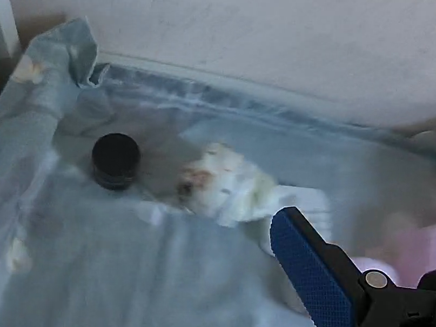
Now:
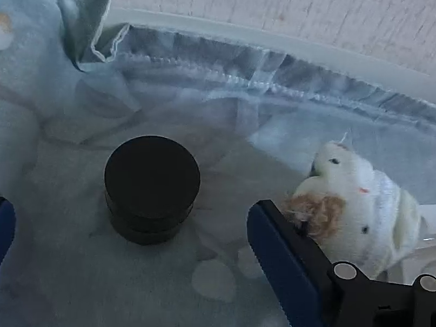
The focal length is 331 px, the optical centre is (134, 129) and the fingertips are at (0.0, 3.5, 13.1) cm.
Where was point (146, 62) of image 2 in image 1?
[120, 85]
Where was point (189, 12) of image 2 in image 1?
[145, 57]
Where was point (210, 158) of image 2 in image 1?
[153, 145]
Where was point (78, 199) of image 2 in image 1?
[77, 164]
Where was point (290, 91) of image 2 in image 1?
[212, 105]
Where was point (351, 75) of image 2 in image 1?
[252, 98]
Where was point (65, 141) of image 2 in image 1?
[71, 132]
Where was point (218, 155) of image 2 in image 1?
[158, 143]
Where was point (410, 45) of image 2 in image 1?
[302, 79]
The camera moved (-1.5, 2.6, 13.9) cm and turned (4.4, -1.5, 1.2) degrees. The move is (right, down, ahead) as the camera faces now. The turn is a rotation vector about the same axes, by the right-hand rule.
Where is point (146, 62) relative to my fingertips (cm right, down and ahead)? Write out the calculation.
In image 1: (120, 85)
Lens distortion: small
Without the rotation = (120, 85) rotated by (-4.4, 1.5, -1.2) degrees = (128, 111)
Shift in y = 111 − 62 = 49 px
Pixels from centre = 111 − 129 = -18 px
Depth = (focal length × move down − pixels from centre × move ahead) ÷ shift = (331 × 2.6 − (-18) × 13.9) ÷ 49 = (860.6 − (-250.2)) ÷ 49 = 1110.8 ÷ 49 = 22.7 cm
Right of the camera = (x − centre x) × depth ÷ focal length = (146 − 134) × 22.7 ÷ 331 = 0.8 cm
Down from the camera = (y − centre y) × depth ÷ focal length = (62 − 129) × 22.7 ÷ 331 = -4.6 cm
Offset = (right, down, depth) − fingertips = (0.8, -4.6, 22.7) − (0.0, 3.5, 13.1) = (0.8, -8.1, 9.6) cm
If I closed now, would that point be between the fingertips? no
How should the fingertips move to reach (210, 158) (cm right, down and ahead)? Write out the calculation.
In image 1: (153, 145)
Lens distortion: small
Without the rotation = (153, 145) rotated by (-4.4, 1.5, -1.2) degrees = (162, 170)
Shift in x = 162 − 210 = -48 px
Pixels from centre = 162 − 134 = 28 px
Depth = (focal length × move right − pixels from centre × move ahead) ÷ shift = (331 × (-1.5) − 28 × 13.9) ÷ (-48) = (-496.5 − 389.2) ÷ (-48) = -885.7 ÷ (-48) = 18.5 cm
Right of the camera ≈ 4.4 cm
Down from the camera ≈ 1.6 cm
Offset = (right, down, depth) − fingertips = (4.4, 1.6, 18.5) − (0.0, 3.5, 13.1) = (4.4, -1.9, 5.4) cm
If I closed now, would that point be between the fingertips? no
